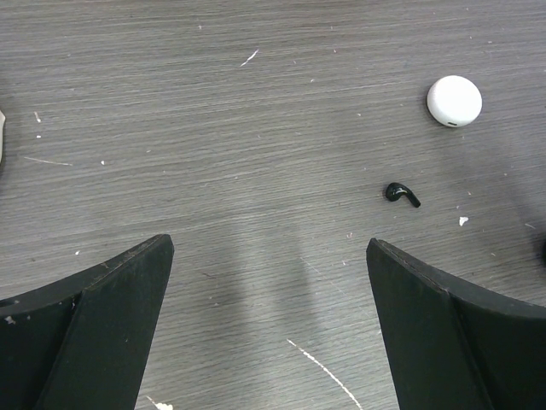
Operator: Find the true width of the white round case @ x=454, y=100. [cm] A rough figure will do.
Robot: It's about 5 centimetres across.
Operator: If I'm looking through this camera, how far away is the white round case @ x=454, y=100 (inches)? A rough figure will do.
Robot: The white round case @ x=454, y=100 sits about 12 inches away.
